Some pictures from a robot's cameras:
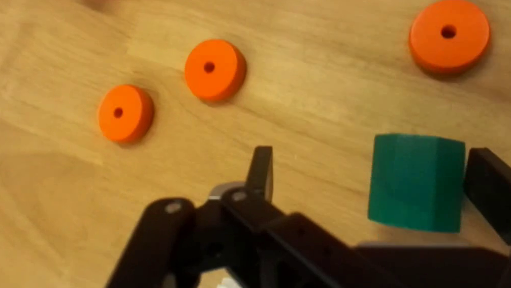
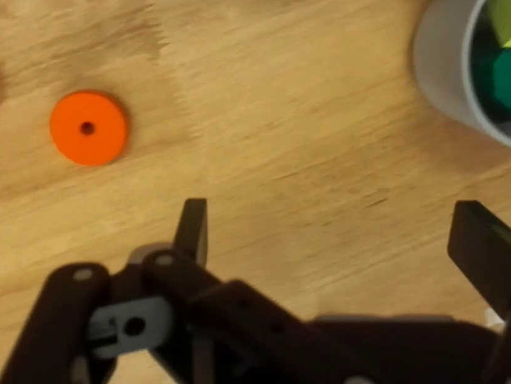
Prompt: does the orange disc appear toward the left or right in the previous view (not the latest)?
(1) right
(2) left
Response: (1)

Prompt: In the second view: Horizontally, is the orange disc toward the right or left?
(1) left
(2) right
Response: (1)

